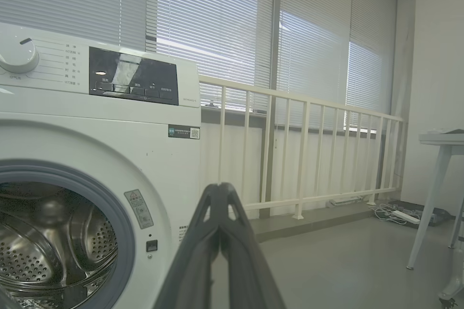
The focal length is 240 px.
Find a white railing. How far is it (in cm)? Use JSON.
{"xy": [384, 126], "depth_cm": 224.6}
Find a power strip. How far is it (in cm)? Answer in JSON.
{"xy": [405, 216], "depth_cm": 191.5}
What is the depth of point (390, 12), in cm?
231.2
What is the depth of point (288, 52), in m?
1.71
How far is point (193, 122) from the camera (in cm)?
47.3
